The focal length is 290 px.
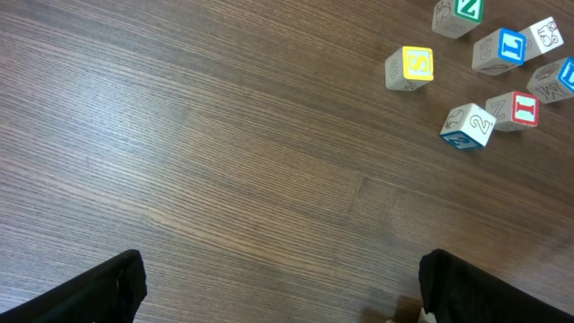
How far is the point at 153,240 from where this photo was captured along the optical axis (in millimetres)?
229

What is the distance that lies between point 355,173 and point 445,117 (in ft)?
0.373

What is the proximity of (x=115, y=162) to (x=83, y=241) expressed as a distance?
2.50 inches

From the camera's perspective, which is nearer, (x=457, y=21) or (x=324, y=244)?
(x=324, y=244)

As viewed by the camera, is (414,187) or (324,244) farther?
(414,187)

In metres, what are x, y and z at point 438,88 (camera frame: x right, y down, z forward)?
(0.151, -0.075, 0.292)

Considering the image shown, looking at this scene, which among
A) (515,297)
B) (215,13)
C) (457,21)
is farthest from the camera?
(457,21)

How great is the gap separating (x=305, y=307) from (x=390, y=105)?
0.656ft

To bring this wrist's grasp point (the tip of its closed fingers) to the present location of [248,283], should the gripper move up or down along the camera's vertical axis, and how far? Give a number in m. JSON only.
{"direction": "down", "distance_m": 0.067}

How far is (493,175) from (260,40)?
268 mm

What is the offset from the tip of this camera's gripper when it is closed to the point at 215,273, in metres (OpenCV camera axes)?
(-0.058, 0.056, 0.141)

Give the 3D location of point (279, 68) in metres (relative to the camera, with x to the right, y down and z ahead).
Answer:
(-0.008, -0.084, 0.262)

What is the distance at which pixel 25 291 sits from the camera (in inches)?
8.24

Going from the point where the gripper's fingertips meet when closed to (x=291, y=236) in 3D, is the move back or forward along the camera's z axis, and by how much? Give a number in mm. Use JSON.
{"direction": "forward", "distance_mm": 155}

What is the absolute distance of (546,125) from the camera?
0.315 metres

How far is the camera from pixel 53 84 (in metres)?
0.226

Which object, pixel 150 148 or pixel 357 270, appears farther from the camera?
pixel 357 270

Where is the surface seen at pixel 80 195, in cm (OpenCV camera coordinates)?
(-16.0, 2.5, 22.2)

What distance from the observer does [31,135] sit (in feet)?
0.719

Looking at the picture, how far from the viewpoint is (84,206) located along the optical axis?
0.727 ft

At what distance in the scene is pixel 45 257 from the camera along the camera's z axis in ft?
0.700

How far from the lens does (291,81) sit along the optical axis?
26.3 centimetres

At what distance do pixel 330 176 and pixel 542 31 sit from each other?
25.7 centimetres

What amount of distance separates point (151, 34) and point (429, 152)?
10.81 inches

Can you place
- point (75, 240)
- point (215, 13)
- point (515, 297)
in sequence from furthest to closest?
1. point (215, 13)
2. point (75, 240)
3. point (515, 297)

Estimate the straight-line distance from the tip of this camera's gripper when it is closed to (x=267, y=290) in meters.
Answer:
0.165

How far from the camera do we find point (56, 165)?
0.220m
